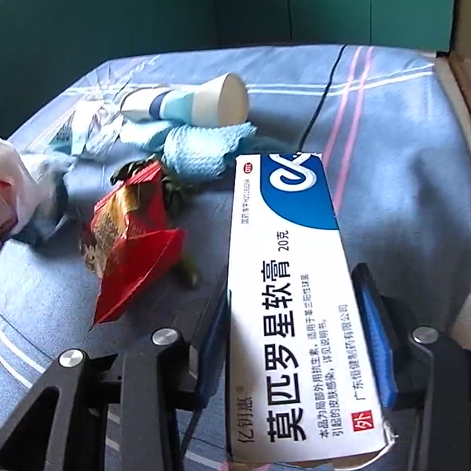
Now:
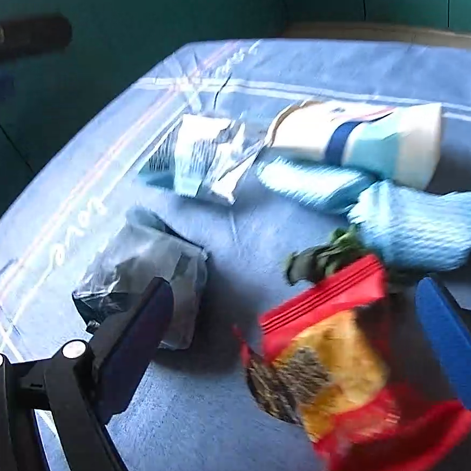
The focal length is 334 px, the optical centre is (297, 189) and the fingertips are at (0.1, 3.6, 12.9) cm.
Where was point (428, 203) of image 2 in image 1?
[204, 132]
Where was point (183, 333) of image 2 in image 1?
[51, 225]
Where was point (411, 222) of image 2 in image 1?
[189, 144]
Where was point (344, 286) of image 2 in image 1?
[136, 179]
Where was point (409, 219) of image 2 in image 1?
[188, 142]
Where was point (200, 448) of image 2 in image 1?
[51, 303]
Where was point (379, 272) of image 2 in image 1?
[157, 169]
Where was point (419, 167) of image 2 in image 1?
[208, 113]
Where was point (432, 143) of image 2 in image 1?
[218, 97]
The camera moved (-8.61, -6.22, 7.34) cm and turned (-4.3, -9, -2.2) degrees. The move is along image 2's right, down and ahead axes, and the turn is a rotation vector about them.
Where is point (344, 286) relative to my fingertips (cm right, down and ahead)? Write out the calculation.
Same point in image 1: (136, 179)
Lens distortion: too large to triangulate
Depth ≈ 12.6 cm
Right of the camera = (x − centre x) × depth / focal length = (344 − 297) × 12.6 / 334 = 1.8 cm
Down from the camera = (y − centre y) × depth / focal length = (286 − 189) × 12.6 / 334 = 3.7 cm
From the fingertips = (right, down, depth) − fingertips = (1.8, 3.7, 12.6) − (0.1, 3.6, 12.9) = (1.7, 0.1, -0.3) cm
Is that point where the fingertips would close? yes
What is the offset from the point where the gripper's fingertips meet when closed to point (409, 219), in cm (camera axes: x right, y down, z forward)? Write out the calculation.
Same point in image 1: (188, 142)
Lens distortion: small
With the camera's turn undone = (188, 142) rotated by (4.3, 9, 2.2) degrees = (245, 115)
Disparity in x = 245 − 409 = -164 px
Pixels from centre = 245 − 297 = -52 px
Depth = (focal length × move right − pixels from centre × move ahead) / disparity = (334 × (-8.61) − (-52) × 7.34) / (-164) = (-2875.74 − (-381.68)) / (-164) = -2494.06 / (-164) = 15.2 cm
Right of the camera ≈ 5.3 cm
Down from the camera ≈ 1.4 cm
From the fingertips = (right, down, depth) − fingertips = (5.3, 1.4, 15.2) − (0.1, 3.6, 12.9) = (5.2, -2.2, 2.3) cm
Is that point where the fingertips would close? no
